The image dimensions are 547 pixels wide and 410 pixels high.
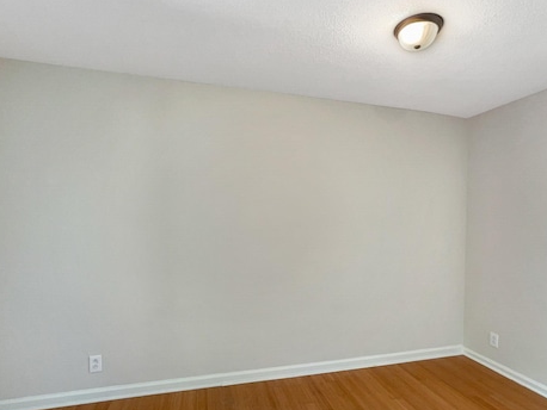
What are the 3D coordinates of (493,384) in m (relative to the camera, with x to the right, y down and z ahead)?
(1.79, 1.46, 2.35)

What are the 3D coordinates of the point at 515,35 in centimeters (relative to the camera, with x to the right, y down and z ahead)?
(133, -92, 171)

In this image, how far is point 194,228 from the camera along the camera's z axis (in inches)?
95.9

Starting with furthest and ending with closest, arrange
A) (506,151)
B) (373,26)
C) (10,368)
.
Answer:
(506,151), (10,368), (373,26)

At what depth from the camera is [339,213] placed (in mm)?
2712

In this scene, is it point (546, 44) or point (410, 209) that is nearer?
point (546, 44)

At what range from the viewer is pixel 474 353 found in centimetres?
280

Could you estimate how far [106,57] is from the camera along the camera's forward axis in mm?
2162

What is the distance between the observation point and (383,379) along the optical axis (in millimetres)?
2469

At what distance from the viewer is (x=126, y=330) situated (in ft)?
7.55

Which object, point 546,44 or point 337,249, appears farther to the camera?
point 337,249

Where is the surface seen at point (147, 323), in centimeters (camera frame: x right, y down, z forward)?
(-92, 89, 234)

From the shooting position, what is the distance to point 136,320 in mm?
2323

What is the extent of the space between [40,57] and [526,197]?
144 inches

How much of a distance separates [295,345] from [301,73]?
213cm

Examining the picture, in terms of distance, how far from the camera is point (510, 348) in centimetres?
247

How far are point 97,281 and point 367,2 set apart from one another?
7.80 ft

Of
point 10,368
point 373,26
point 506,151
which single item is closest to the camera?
point 373,26

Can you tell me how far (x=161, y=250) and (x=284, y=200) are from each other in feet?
3.35

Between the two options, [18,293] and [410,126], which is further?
[410,126]

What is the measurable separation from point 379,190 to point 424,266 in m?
0.87

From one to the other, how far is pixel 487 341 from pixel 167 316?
2.80 m

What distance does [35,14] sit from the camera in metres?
1.76
